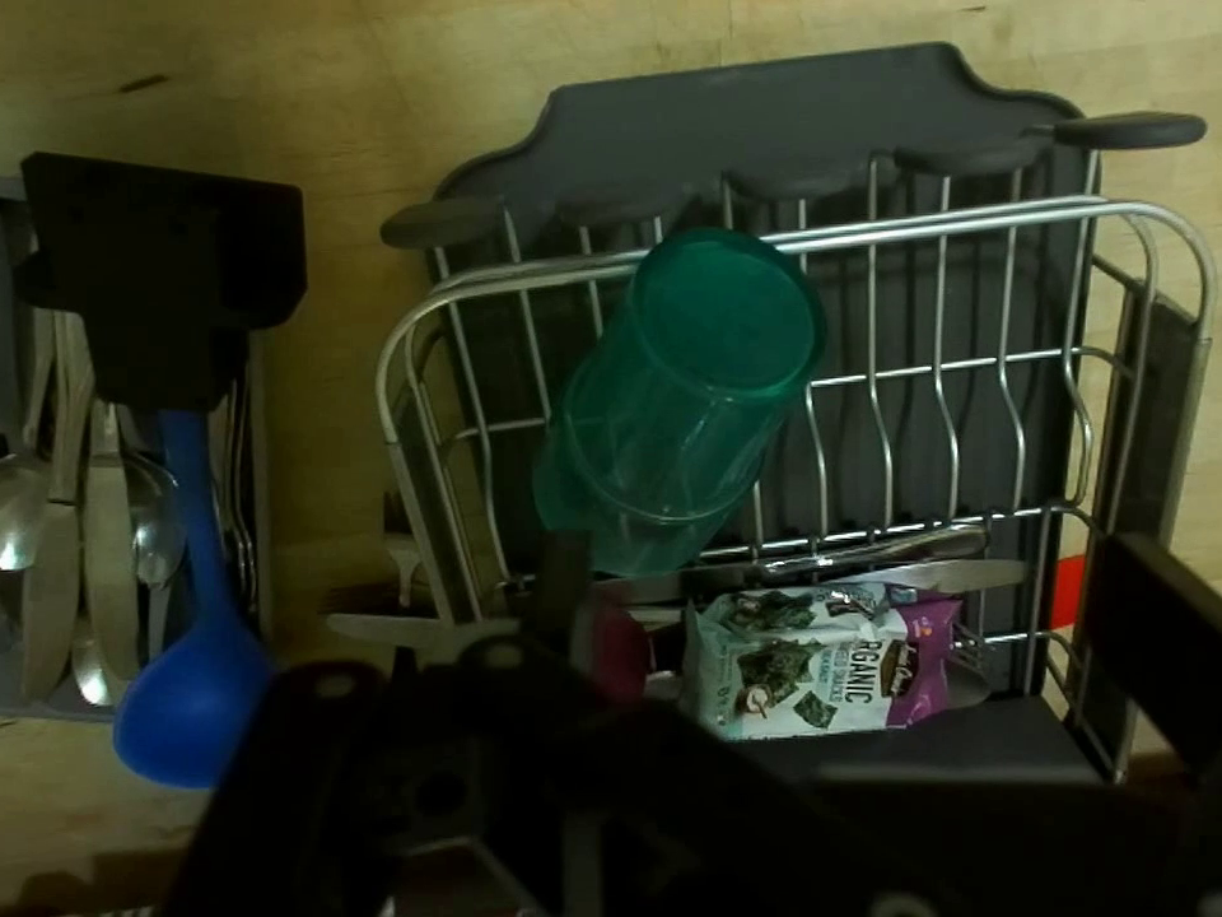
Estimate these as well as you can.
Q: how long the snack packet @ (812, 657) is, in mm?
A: about 137 millimetres
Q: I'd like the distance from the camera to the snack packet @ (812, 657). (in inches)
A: about 18.3 inches
